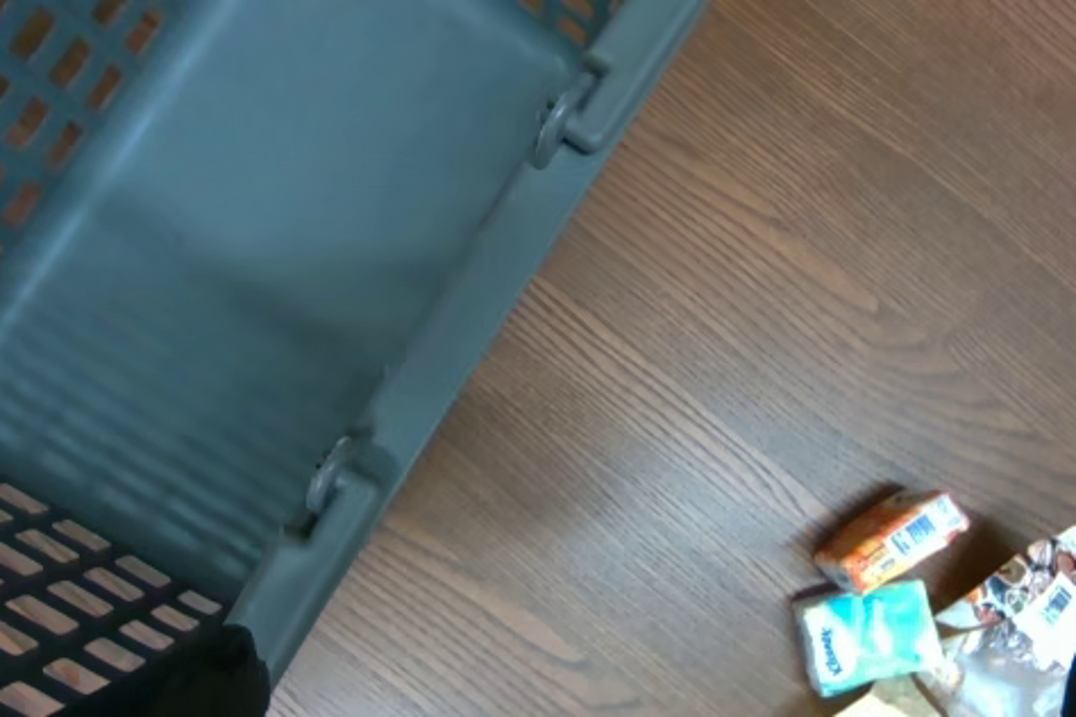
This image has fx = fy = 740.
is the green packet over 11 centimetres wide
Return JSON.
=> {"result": false}
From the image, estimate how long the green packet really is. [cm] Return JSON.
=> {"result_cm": 7.7}
